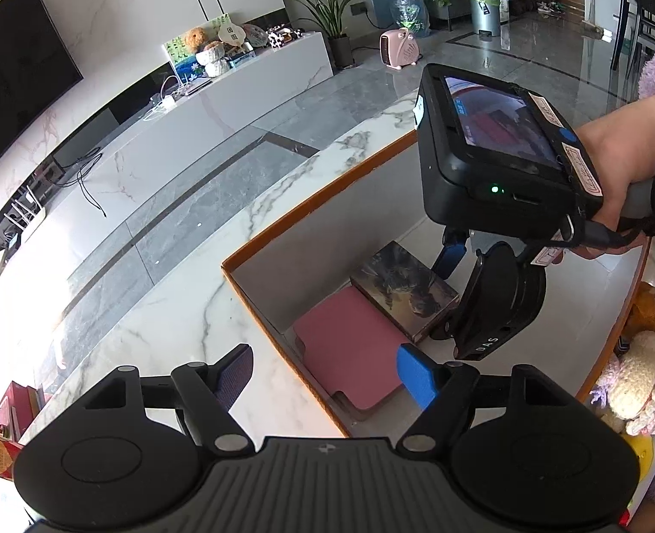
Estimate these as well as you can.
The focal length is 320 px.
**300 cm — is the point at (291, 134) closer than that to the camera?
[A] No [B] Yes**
B

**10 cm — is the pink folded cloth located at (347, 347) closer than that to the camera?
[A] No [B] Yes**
A

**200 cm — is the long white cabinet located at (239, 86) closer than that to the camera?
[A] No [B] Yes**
B

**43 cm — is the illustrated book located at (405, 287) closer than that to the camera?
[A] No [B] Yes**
B

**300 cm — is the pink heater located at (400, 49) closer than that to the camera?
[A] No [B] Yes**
B

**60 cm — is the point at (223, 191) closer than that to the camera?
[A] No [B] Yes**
A

